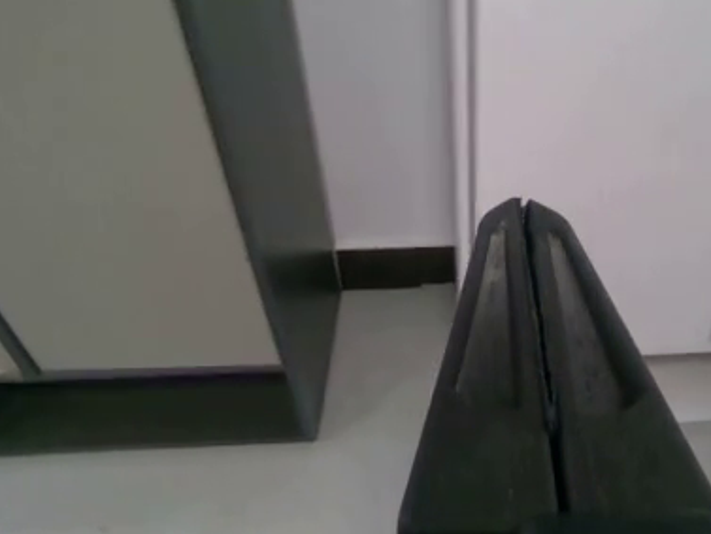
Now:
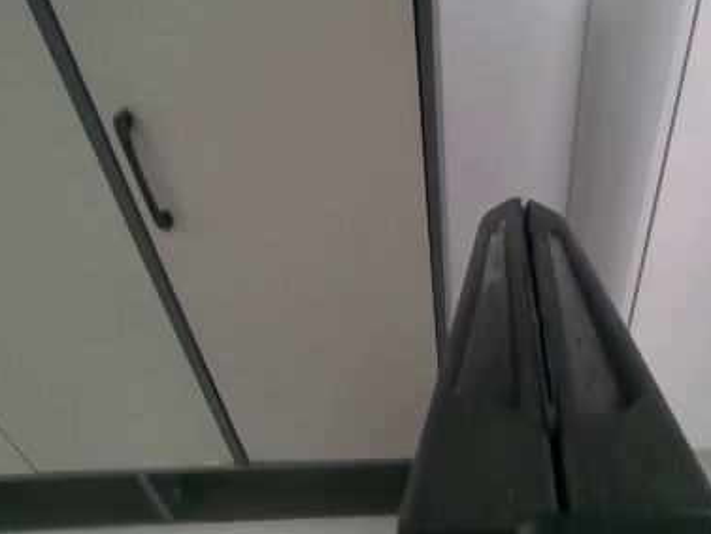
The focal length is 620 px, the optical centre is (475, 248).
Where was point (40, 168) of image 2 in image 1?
out of view
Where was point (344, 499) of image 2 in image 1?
[181, 429]
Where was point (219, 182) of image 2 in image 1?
out of view
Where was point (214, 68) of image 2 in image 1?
out of view
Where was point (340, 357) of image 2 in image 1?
[109, 219]
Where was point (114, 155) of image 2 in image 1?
out of view
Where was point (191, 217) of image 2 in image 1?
out of view
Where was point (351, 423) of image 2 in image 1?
[151, 318]
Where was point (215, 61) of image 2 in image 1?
out of view
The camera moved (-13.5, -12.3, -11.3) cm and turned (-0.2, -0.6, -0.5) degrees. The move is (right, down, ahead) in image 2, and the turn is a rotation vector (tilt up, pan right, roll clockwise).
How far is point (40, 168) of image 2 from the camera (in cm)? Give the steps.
Same point in image 1: out of view, so can't triangulate
Depth ≈ 42.3 cm
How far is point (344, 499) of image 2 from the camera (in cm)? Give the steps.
Same point in image 1: (181, 429)
Lens distortion: small
Corrected for the turn = (181, 429) rotated by (0.2, 0.6, 0.5) degrees = (188, 423)
Shift in x = 188 − 344 = -156 px
Pixels from centre = 188 − 475 = -287 px
Depth = (focal length × move right − pixels from centre × move ahead) ÷ shift = (620 × (-13.5) − (-287) × (-11.3)) ÷ (-156) = (-8370 − 3243.1) ÷ (-156) = -11613.1 ÷ (-156) = 74.4 cm
